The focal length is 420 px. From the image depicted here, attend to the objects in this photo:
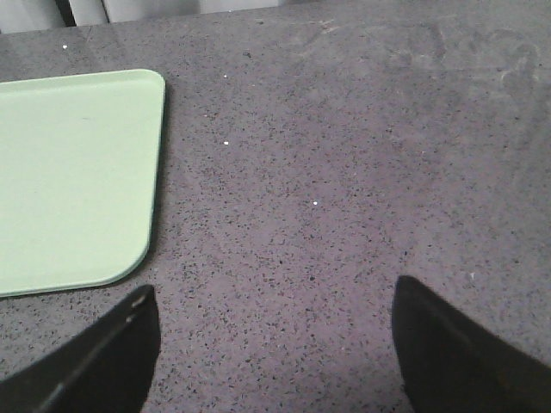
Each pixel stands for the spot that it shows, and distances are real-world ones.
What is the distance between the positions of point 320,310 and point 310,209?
8.9 cm

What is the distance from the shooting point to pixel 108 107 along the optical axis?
0.452 meters

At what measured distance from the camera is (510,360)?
0.074m

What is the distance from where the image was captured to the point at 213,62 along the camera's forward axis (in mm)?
503

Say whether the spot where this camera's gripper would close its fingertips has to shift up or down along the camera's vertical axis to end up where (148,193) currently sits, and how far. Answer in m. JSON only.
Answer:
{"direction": "up", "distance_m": 0.035}

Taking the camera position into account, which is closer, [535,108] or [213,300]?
[213,300]

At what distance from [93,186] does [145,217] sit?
0.069m

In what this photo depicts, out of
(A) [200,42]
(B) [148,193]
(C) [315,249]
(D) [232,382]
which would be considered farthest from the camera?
(A) [200,42]

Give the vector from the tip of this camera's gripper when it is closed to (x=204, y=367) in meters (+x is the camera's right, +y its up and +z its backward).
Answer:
(-0.047, -0.079, -0.159)

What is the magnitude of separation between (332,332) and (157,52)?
40.1 cm

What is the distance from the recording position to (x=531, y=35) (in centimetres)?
50.2

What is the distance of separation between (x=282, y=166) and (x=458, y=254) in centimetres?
16.2

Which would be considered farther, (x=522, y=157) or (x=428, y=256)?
(x=522, y=157)

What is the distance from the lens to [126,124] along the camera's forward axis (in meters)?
0.433

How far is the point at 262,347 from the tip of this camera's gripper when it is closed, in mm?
179

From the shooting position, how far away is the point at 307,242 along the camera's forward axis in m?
0.332

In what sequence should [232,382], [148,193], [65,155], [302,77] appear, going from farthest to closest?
1. [302,77]
2. [65,155]
3. [148,193]
4. [232,382]

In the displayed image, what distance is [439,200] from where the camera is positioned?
0.352 meters

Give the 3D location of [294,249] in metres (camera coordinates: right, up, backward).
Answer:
(0.016, -0.041, -0.329)

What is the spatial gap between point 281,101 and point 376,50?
0.468 feet

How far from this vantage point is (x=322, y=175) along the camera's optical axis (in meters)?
0.376

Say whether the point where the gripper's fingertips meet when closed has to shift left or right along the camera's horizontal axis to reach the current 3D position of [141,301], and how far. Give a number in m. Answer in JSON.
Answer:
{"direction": "left", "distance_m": 0.034}

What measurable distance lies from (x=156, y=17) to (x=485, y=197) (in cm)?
47.6

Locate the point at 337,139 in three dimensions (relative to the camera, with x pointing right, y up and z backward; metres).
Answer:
(0.062, 0.054, -0.405)

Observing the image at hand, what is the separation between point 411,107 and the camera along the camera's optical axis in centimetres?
43.1

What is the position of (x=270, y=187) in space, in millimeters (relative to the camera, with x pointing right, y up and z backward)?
(-2, 8, -371)

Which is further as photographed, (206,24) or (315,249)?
(206,24)
